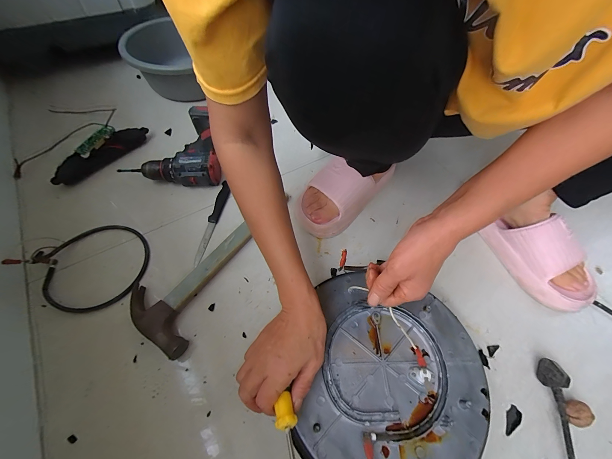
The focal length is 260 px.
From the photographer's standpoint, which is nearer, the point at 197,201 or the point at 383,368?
the point at 383,368

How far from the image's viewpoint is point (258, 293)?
0.42m

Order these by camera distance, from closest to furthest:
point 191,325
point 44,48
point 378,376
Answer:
point 378,376 < point 191,325 < point 44,48

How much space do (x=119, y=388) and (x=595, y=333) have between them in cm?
73.1

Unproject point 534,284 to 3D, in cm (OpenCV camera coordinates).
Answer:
(38.3, 9.2, 43.3)

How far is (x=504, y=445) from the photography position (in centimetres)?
33.6

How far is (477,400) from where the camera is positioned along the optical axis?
320mm

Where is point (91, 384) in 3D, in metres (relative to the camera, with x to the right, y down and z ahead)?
(-0.292, 0.211, 0.350)

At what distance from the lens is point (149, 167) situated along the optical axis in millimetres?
497

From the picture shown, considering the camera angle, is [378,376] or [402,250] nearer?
[402,250]

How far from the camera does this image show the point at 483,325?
41.1cm

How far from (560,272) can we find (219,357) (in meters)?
0.55

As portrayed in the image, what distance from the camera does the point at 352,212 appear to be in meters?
0.49

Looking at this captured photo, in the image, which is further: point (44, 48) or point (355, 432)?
point (44, 48)

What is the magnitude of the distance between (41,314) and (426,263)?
0.54 metres

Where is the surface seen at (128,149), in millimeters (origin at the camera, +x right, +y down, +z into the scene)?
(-398, -179, 579)

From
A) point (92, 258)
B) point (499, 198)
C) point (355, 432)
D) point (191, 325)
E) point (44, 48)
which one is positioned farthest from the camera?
point (44, 48)

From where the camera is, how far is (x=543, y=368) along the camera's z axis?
0.37 metres

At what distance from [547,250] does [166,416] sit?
61.6 cm

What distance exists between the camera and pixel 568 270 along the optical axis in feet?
1.37

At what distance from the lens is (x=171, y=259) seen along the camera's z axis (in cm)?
44.1

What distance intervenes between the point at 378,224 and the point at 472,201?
10.16 inches

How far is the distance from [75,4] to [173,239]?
0.58 meters
